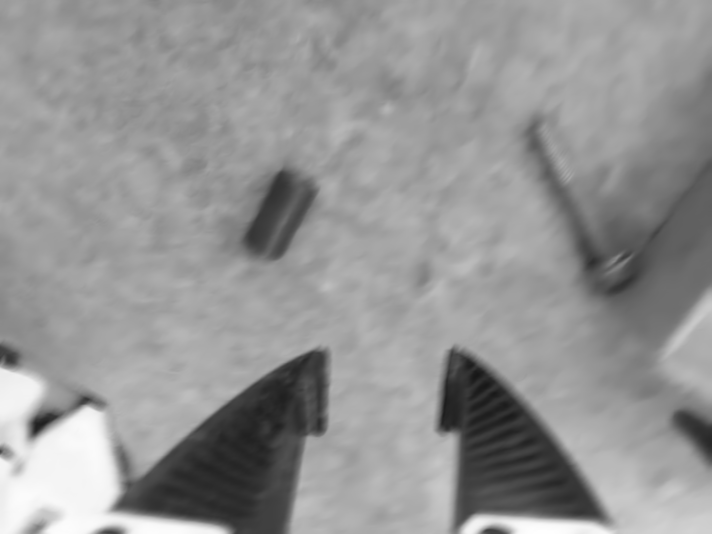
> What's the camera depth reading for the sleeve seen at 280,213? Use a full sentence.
From the lens, the sleeve seen at 280,213 is about 21.2 cm away.
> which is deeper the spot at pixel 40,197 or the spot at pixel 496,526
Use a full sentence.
Seen from the camera, of the spot at pixel 40,197 and the spot at pixel 496,526 the further one is the spot at pixel 40,197.
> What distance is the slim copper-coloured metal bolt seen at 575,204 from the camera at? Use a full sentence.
The camera sees the slim copper-coloured metal bolt seen at 575,204 at a depth of 21.1 cm.
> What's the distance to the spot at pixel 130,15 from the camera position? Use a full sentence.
The depth of the spot at pixel 130,15 is 20.7 cm.
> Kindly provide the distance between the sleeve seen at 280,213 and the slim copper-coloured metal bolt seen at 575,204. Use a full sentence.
The segment joining the sleeve seen at 280,213 and the slim copper-coloured metal bolt seen at 575,204 has a length of 11.9 cm.
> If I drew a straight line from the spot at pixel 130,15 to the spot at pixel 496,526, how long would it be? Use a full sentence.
Measured point to point, the spot at pixel 130,15 and the spot at pixel 496,526 are 21.8 cm apart.
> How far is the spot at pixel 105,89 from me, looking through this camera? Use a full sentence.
In camera coordinates, the spot at pixel 105,89 has a depth of 21.6 cm.
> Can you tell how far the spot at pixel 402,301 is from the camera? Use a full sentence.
The spot at pixel 402,301 has a depth from the camera of 23.3 cm.
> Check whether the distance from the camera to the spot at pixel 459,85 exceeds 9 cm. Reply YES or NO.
YES
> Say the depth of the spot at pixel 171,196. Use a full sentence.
The spot at pixel 171,196 has a depth from the camera of 22.6 cm.
